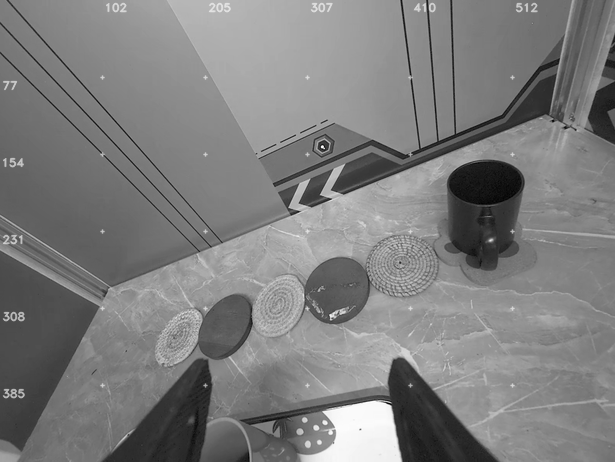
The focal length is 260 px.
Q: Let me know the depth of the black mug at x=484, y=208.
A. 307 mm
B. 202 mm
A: A
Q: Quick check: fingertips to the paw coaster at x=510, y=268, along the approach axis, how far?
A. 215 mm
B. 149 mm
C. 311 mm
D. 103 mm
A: A
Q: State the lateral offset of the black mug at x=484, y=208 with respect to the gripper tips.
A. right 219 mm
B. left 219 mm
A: A
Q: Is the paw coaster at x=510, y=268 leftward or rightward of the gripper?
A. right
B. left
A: A
